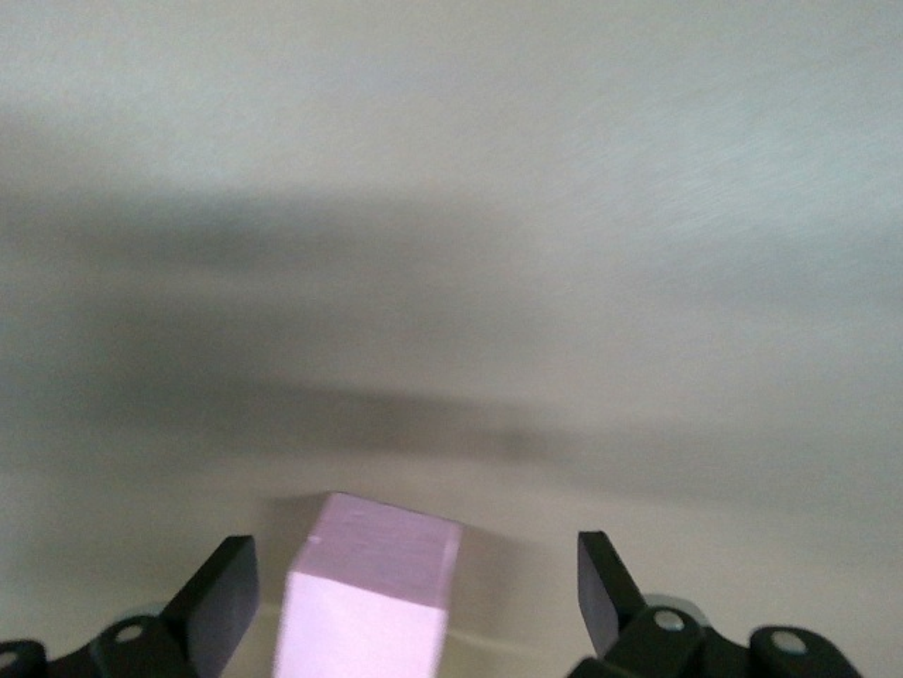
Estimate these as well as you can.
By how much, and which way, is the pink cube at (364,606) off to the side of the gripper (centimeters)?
Left 2.3 centimeters

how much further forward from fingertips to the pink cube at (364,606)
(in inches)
Roughly 1.5 inches

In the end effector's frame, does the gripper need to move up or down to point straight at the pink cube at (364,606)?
Down

